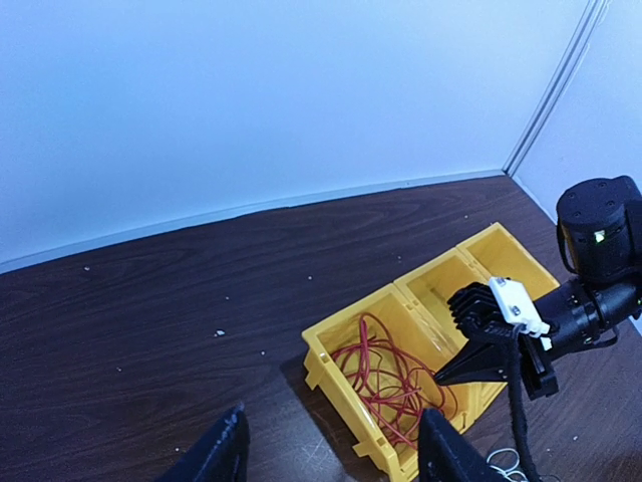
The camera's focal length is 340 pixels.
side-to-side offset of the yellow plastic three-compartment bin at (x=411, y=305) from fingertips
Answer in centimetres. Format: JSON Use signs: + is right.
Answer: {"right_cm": 8.4}
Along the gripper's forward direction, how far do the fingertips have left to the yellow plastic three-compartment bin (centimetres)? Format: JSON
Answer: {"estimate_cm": 23.2}
